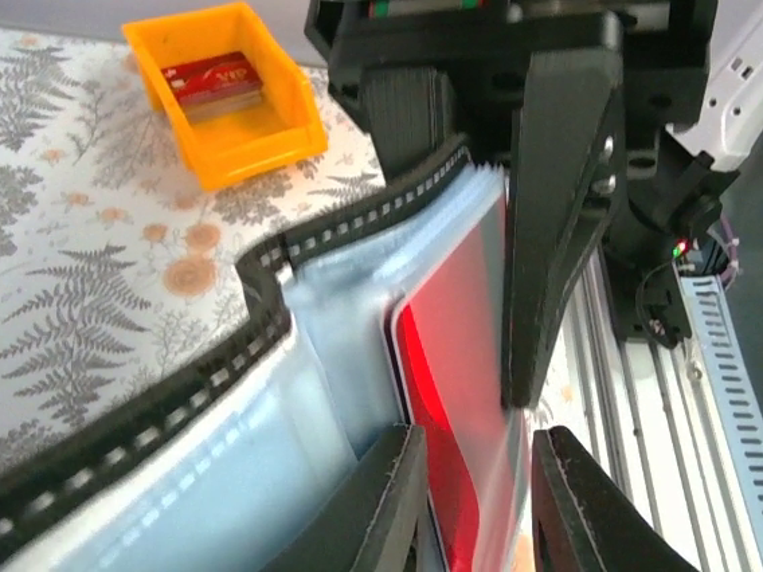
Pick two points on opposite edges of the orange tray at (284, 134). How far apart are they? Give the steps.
Actual size ≈ 12.2 cm
Edges: (164, 109), (295, 63)
Size in pixels = sqrt((295 - 164)^2 + (109 - 63)^2) = 139 px
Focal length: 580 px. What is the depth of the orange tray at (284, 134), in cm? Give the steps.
Distance from the camera = focal length * actual size / size in pixels = 580 * 12.2 / 139 = 50.9 cm
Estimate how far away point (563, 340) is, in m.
0.50
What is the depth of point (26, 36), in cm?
61.4
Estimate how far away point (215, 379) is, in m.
0.07
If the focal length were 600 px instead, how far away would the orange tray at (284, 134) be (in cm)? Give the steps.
Distance from the camera = focal length * actual size / size in pixels = 600 * 12.2 / 139 = 52.7 cm
